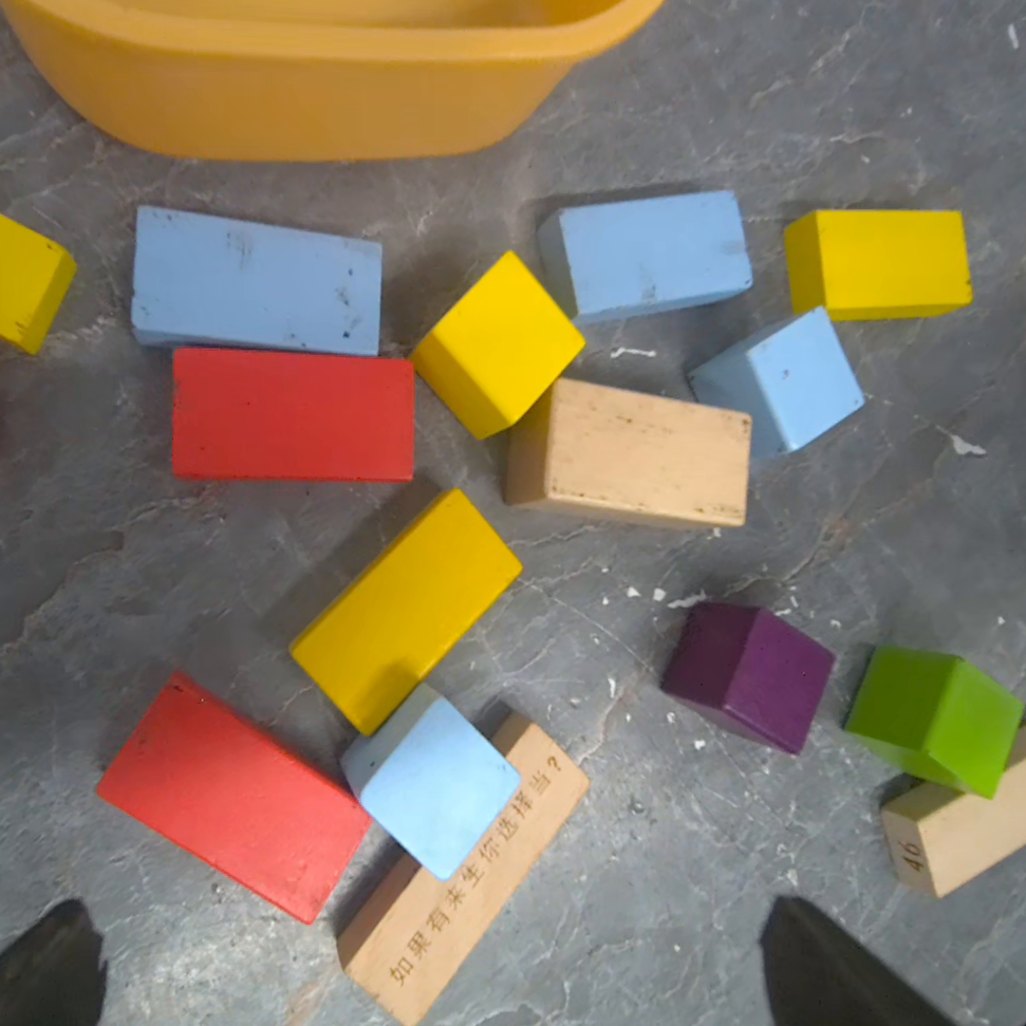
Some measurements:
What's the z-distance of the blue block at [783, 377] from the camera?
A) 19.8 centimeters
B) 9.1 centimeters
A) 19.8 centimeters
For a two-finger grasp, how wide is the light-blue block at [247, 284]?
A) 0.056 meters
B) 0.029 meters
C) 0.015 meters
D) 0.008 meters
B) 0.029 meters
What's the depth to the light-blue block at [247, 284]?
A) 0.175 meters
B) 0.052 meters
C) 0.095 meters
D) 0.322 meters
A) 0.175 meters
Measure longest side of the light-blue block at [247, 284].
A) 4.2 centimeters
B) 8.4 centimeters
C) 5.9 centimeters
C) 5.9 centimeters
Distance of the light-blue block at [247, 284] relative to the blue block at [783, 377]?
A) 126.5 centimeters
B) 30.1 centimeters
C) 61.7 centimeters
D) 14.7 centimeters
D) 14.7 centimeters
